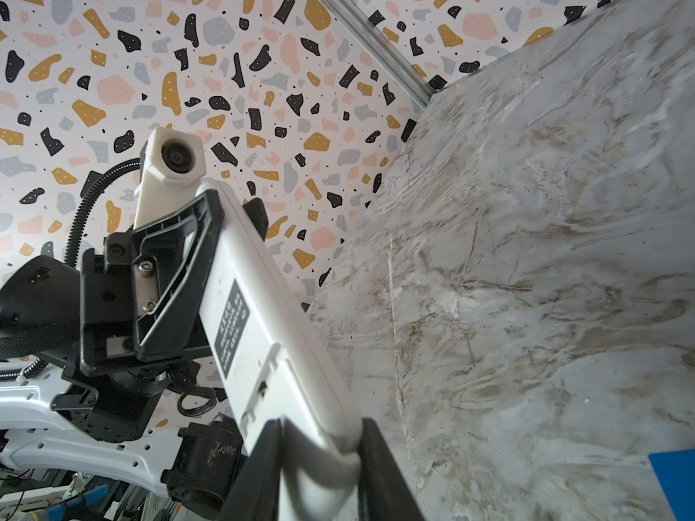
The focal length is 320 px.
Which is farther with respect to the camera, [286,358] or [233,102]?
[233,102]

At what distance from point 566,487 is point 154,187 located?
325 millimetres

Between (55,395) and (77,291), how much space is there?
0.381ft

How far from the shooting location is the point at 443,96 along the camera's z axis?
2.293ft

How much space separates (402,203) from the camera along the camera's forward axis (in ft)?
1.963

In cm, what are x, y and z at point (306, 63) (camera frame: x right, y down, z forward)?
(-9.4, -41.3, 69.6)

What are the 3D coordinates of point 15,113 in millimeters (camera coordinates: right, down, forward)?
(-604, -251, 520)

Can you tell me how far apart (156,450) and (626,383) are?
457 millimetres

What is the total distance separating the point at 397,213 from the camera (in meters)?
0.595

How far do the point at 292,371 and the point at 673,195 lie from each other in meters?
0.323

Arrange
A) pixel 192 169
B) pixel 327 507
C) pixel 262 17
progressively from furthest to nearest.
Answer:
pixel 262 17, pixel 192 169, pixel 327 507

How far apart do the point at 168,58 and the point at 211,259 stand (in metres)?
0.670

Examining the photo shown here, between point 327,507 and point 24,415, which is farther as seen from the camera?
point 24,415

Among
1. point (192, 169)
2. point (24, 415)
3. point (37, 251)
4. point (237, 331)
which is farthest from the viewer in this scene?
point (37, 251)

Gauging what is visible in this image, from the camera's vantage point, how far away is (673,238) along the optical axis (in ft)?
0.822

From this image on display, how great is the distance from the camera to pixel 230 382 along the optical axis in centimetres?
12.2

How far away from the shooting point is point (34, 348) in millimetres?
192

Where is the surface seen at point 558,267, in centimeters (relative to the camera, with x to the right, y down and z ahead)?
(18.8, 0.5, 30.5)

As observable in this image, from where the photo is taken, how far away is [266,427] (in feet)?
0.291

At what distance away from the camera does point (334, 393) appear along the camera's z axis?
0.291 ft

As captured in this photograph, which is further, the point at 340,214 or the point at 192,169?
the point at 340,214

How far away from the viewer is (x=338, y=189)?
76.4 cm

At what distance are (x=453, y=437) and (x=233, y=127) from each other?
0.649 meters
